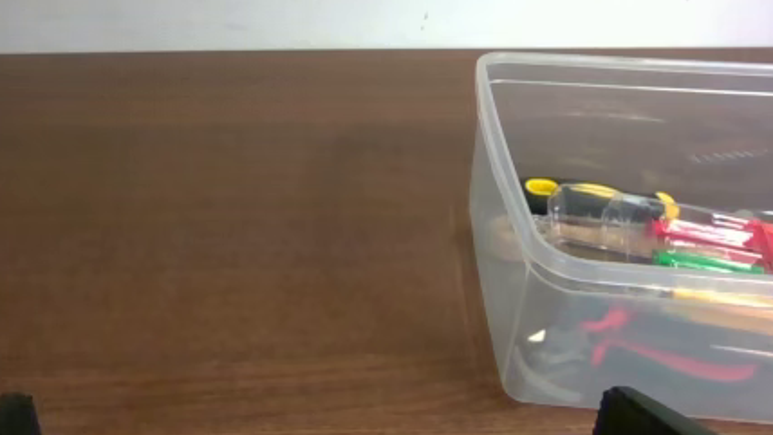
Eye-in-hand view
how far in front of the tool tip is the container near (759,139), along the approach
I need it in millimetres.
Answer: 273 millimetres
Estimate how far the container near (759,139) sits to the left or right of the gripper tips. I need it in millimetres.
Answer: 270 millimetres right
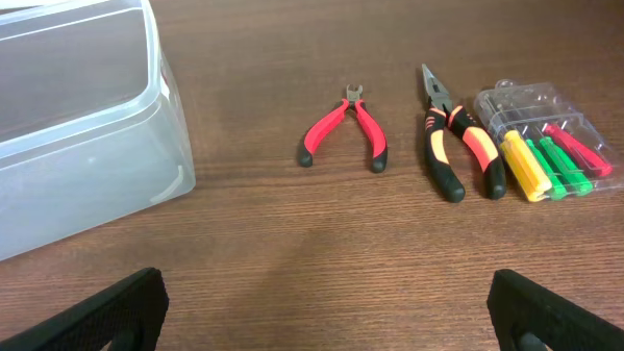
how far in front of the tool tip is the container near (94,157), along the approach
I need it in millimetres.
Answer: 110 millimetres
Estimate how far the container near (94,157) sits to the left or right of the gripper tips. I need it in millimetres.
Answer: 139 millimetres left
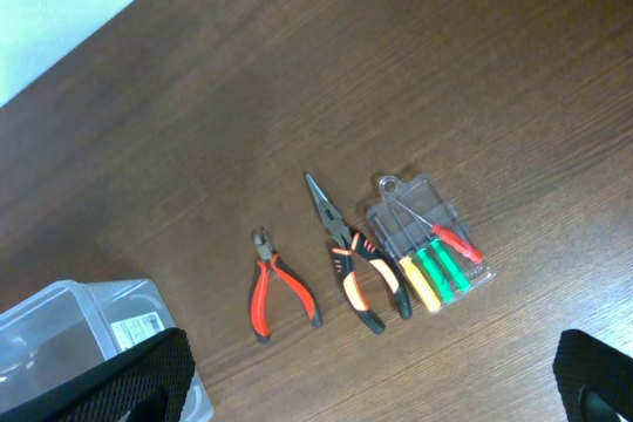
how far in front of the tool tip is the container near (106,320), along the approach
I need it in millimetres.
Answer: 174 millimetres
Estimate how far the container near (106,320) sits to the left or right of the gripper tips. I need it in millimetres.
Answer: 223 millimetres left
